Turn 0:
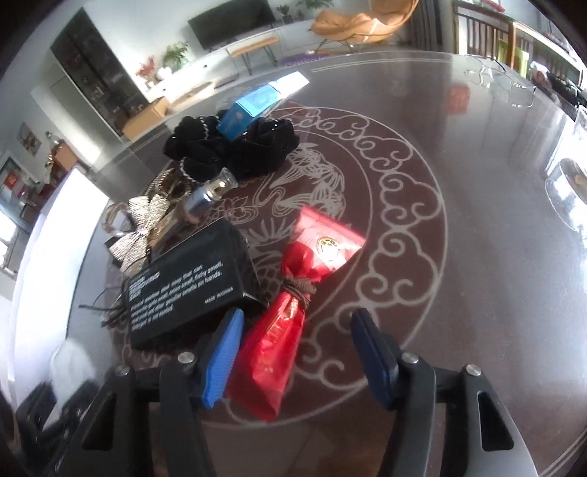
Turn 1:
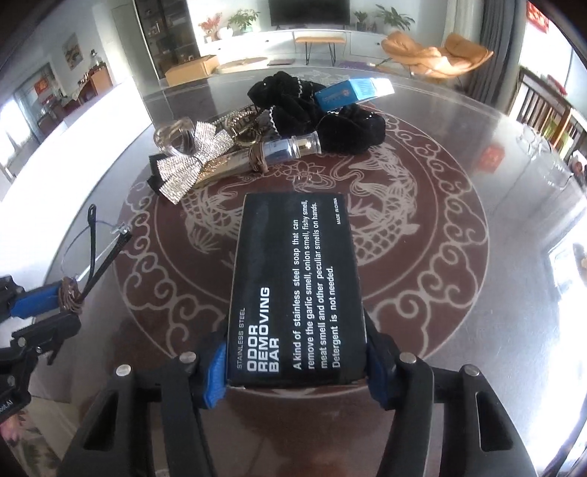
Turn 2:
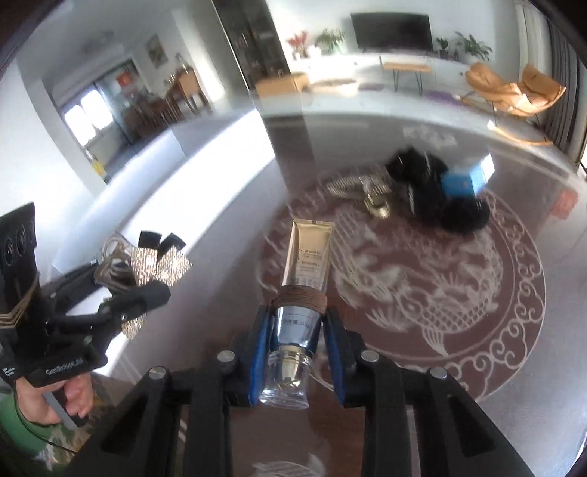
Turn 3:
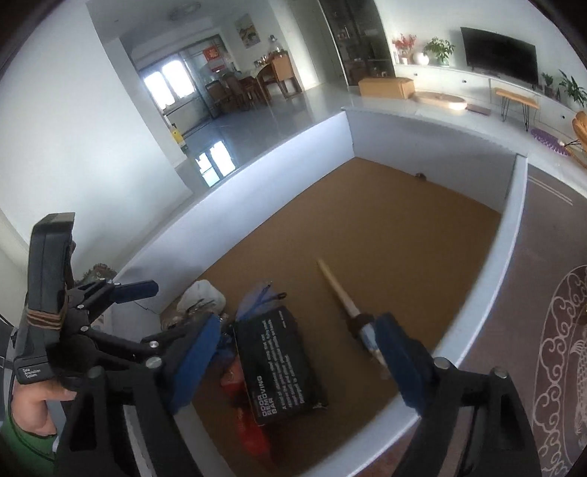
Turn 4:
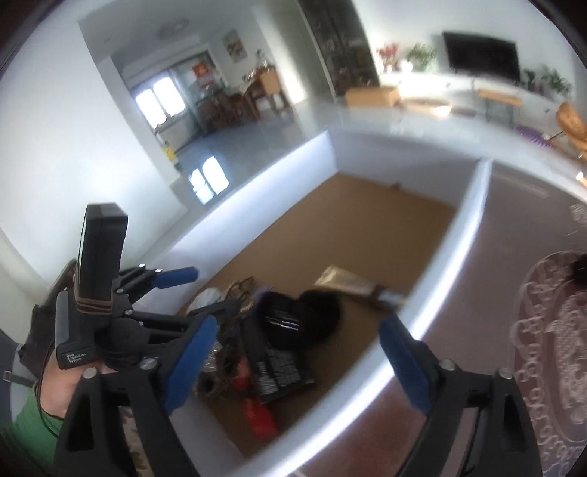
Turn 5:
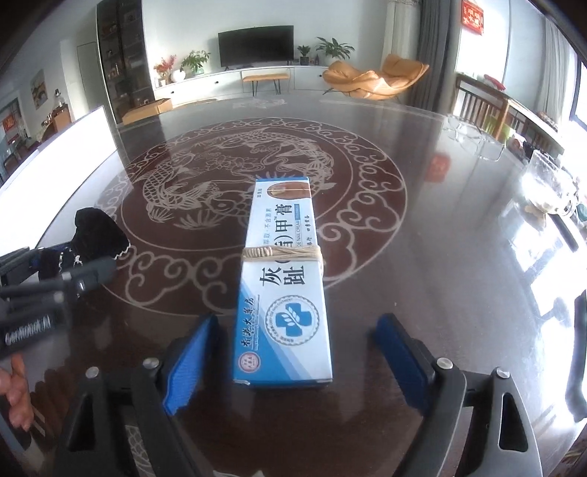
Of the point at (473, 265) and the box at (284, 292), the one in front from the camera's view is the box at (284, 292).
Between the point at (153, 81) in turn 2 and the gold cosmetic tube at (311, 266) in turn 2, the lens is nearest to the gold cosmetic tube at (311, 266) in turn 2.
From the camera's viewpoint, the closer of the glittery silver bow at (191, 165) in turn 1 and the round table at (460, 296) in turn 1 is the round table.
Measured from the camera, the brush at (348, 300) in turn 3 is 19.5 cm away.
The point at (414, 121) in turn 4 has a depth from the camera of 172.2 cm.
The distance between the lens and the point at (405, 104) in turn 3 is 187.0 cm.
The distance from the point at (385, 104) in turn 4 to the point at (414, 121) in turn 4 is 59.4 cm.
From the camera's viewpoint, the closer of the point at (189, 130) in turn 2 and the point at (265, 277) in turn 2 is the point at (265, 277) in turn 2.
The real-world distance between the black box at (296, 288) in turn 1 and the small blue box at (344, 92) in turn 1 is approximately 18.2 cm.
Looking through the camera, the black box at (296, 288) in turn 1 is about 10.5 cm away.
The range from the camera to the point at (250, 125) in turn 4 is 351.8 cm.
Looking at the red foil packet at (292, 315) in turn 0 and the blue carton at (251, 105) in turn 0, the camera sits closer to the red foil packet.
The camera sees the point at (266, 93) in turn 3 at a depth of 345.8 cm.
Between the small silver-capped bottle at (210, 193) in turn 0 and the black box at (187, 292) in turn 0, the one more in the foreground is the black box.
